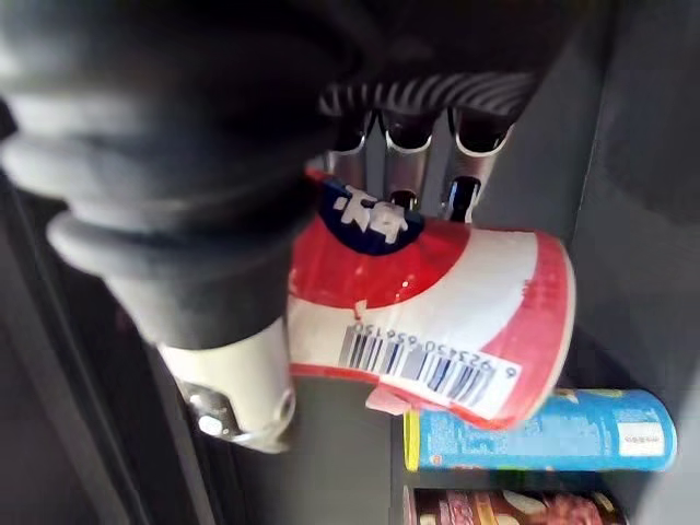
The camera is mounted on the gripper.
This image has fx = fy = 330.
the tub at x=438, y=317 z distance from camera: 91 mm.
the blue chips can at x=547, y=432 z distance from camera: 219 mm.
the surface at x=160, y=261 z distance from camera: 51 mm.
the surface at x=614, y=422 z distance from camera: 220 mm.
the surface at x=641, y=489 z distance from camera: 245 mm.
